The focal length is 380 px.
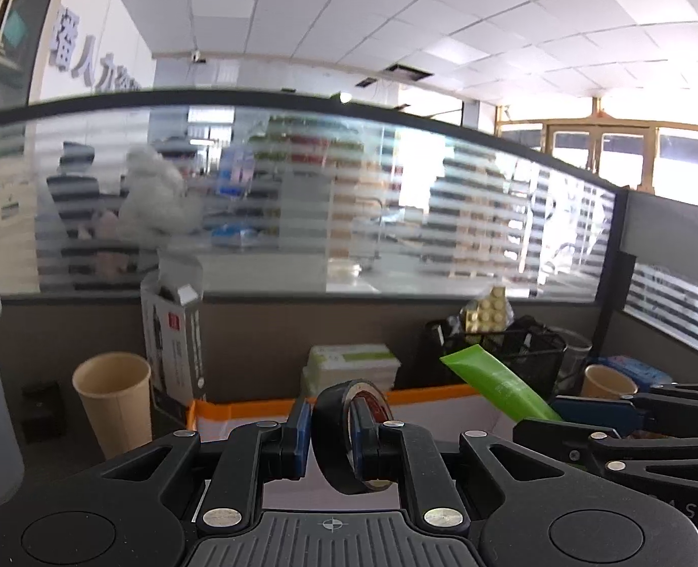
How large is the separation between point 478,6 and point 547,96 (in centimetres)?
234.1

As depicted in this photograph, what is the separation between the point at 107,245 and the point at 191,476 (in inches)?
13.97

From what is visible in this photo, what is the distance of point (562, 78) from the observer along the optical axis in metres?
3.265

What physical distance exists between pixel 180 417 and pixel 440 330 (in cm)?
30.2

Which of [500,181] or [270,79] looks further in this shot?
[270,79]

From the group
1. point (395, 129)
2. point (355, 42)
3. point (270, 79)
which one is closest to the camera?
point (395, 129)

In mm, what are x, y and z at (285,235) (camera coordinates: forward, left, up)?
(400, 67, 52)

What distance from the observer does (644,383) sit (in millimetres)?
410

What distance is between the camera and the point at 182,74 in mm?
3862

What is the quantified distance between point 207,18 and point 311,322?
3794 mm

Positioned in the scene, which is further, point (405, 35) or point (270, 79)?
point (270, 79)

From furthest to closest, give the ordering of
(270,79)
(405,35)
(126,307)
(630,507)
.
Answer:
(270,79) > (405,35) > (126,307) > (630,507)

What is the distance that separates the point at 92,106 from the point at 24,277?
20.6cm

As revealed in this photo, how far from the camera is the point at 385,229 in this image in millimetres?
433

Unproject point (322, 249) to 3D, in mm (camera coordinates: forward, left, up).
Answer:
(416, 29, 37)

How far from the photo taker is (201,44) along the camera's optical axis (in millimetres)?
3479

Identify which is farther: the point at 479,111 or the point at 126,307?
the point at 479,111

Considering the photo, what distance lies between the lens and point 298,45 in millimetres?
3702

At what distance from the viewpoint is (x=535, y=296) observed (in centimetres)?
53.4

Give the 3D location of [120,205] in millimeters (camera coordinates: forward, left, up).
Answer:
(335, 235, 86)

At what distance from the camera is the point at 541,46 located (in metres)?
2.667

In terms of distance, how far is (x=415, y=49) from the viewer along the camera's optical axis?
3.536 meters

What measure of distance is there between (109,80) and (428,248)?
3.286m
